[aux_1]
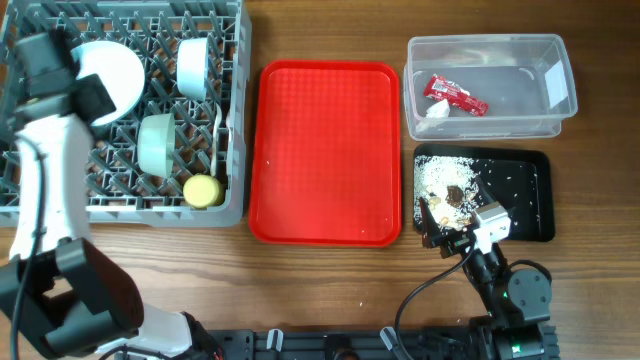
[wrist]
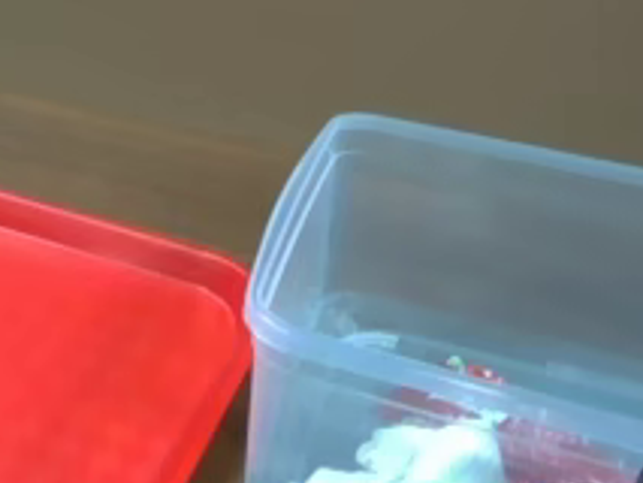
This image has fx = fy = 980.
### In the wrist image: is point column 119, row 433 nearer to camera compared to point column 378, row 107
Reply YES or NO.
YES

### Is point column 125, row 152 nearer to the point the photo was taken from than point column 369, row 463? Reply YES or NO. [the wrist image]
NO

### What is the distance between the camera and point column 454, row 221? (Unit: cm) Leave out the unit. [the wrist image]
43.6

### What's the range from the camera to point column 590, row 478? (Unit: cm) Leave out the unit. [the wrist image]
28.2

